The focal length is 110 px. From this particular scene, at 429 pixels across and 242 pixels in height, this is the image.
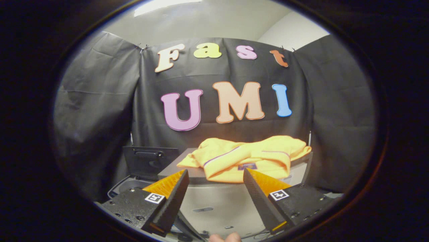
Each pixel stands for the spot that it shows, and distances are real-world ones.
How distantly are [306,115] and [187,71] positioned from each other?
1084mm

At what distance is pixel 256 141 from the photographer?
0.722 meters

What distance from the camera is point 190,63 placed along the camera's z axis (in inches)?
26.67

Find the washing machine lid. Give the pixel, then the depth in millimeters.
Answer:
(151, 159), 447 millimeters

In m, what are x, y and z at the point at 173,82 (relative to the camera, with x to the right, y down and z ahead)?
(-0.306, -0.347, 0.674)

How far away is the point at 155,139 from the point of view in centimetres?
68.5

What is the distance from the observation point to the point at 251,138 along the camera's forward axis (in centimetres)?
72.0

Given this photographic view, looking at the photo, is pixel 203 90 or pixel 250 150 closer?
pixel 250 150

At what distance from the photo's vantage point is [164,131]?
27.16 inches

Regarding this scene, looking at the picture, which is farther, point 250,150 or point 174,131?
point 174,131

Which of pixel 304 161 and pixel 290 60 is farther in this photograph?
pixel 290 60

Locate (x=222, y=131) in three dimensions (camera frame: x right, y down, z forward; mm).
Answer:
(34, 48, 708)

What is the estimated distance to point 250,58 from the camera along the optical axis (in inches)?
28.74

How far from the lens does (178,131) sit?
69.6 cm

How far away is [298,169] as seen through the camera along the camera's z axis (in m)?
0.197

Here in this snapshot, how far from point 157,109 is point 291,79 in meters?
1.145

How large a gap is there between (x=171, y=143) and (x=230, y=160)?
606 mm

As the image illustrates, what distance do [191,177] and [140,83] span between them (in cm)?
84.9
